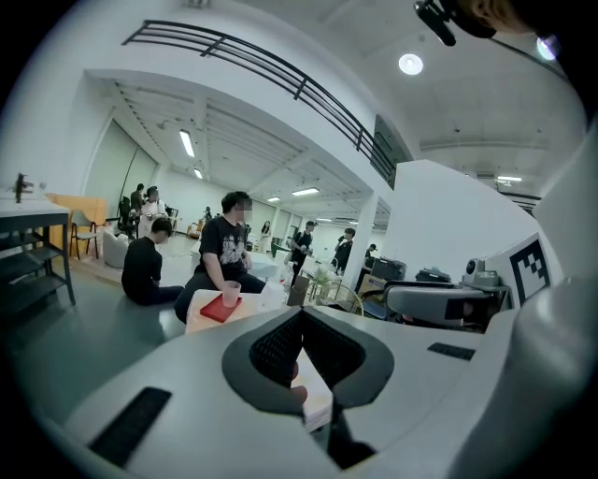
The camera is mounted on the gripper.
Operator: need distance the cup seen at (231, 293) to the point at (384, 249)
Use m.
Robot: They're about 3.42 metres apart.
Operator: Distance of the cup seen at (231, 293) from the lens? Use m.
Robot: Its depth is about 0.53 metres.
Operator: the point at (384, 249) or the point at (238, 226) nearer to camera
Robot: Going with the point at (238, 226).
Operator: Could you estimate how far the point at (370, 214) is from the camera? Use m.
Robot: That's 2.71 metres.
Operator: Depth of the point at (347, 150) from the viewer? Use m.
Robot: The camera is 2.09 metres from the point at (347, 150).
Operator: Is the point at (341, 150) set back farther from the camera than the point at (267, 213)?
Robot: no
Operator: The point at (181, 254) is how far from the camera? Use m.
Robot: 3.07 metres or so.
